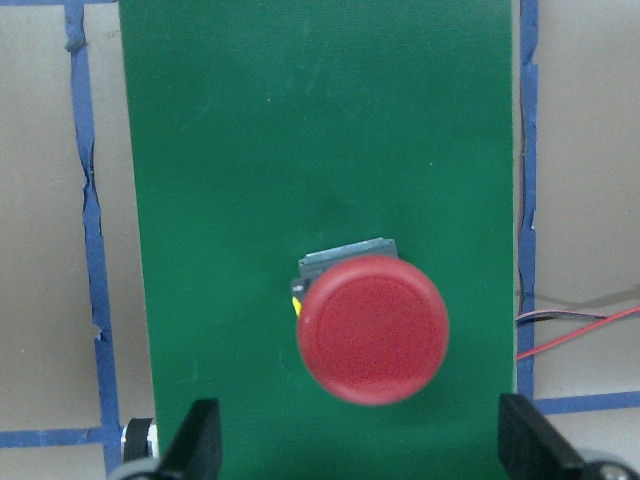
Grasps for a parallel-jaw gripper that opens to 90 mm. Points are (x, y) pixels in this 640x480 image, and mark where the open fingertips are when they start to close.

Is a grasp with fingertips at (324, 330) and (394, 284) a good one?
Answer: No

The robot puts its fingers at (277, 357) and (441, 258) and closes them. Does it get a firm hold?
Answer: Yes

